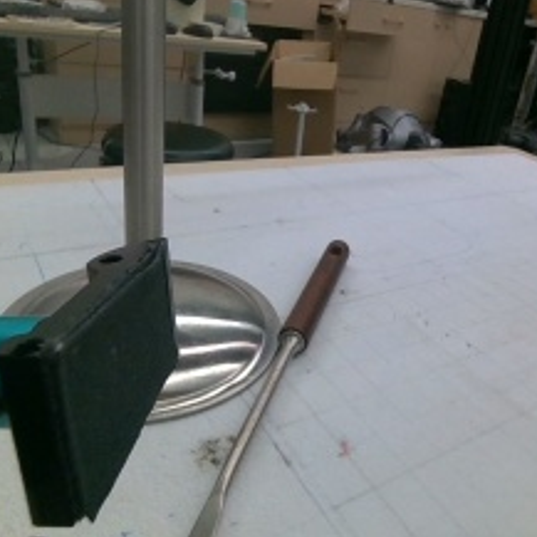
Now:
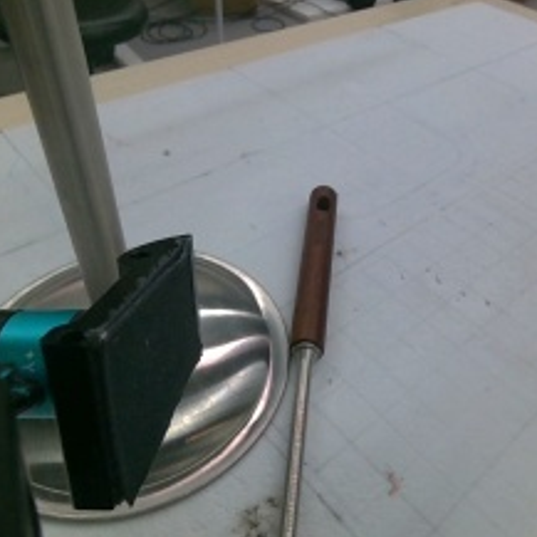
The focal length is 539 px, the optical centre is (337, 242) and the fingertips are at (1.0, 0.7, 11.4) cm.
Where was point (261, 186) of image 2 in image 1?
[287, 240]
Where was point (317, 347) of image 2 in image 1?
[303, 338]
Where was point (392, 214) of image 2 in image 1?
[396, 274]
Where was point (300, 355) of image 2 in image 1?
[286, 341]
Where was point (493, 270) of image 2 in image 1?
[480, 325]
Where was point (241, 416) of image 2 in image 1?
[223, 376]
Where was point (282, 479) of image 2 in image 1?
[243, 424]
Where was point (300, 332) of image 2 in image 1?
[291, 325]
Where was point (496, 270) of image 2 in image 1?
[483, 325]
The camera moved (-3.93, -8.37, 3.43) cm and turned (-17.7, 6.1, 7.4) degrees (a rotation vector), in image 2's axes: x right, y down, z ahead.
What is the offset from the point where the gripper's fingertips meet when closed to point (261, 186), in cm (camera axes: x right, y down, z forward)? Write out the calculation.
In image 1: (287, 240)
Lens distortion: small
Without the rotation = (287, 240) rotated by (17.7, -6.1, -7.4) degrees = (213, 78)
Disparity in y = 78 - 186 = -108 px
Pixels from centre = 78 - 242 = -164 px
Depth = (focal length * move down - pixels from centre * move ahead) / disparity = (539 * (-8.37) - (-164) * 3.43) / (-108) = (-4511.43 - (-562.52)) / (-108) = -3948.91 / (-108) = 36.6 cm
Right of the camera = (x - centre x) * depth / focal length = (261 - 337) * 36.6 / 539 = -5.2 cm
Down from the camera = (y - centre y) * depth / focal length = (186 - 242) * 36.6 / 539 = -3.8 cm
From the fingertips = (right, down, depth) - fingertips = (-5.2, -3.8, 36.6) - (1.0, 0.7, 11.4) = (-6.2, -4.5, 25.2) cm
Is that point where the fingertips would close? no
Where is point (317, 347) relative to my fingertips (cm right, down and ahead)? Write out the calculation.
In image 1: (303, 338)
Lens distortion: small
Without the rotation = (303, 338) rotated by (17.7, -6.1, -7.4) degrees = (247, 178)
Disparity in y = 178 - 347 = -169 px
Pixels from centre = 178 - 242 = -64 px
Depth = (focal length * move down - pixels from centre * move ahead) / disparity = (539 * (-8.37) - (-64) * 3.43) / (-169) = (-4511.43 - (-219.52)) / (-169) = -4291.91 / (-169) = 25.4 cm
Right of the camera = (x - centre x) * depth / focal length = (317 - 337) * 25.4 / 539 = -0.9 cm
Down from the camera = (y - centre y) * depth / focal length = (347 - 242) * 25.4 / 539 = 4.9 cm
From the fingertips = (right, down, depth) - fingertips = (-0.9, 4.9, 25.4) - (1.0, 0.7, 11.4) = (-1.9, 4.2, 14.0) cm
Is that point where the fingertips would close? no
